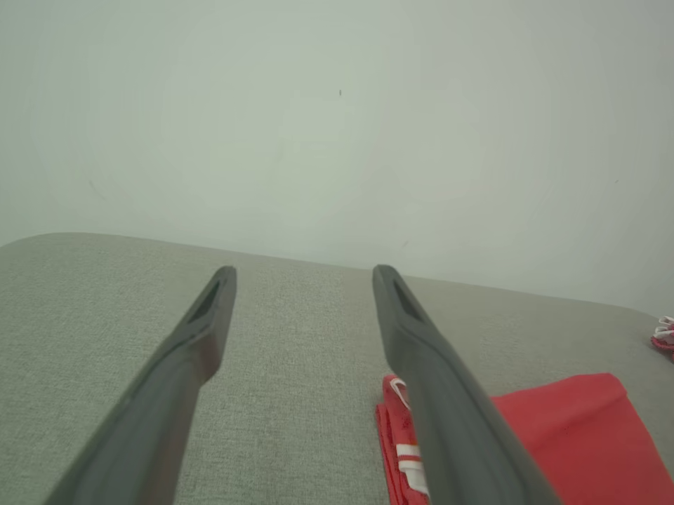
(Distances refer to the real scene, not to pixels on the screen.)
From the spot at pixel (261,458) to the spot at pixel (434,81) it is 58.6 centimeters.
From the spot at pixel (559,439) to the spot at pixel (478,213) it is 49.9 centimeters.
From the spot at pixel (3,431) to the spot at pixel (270,344) it is 18.9 centimeters.
From the camera's viewpoint, the farther of the spot at pixel (434,81) and the spot at pixel (3,431) is the spot at pixel (434,81).
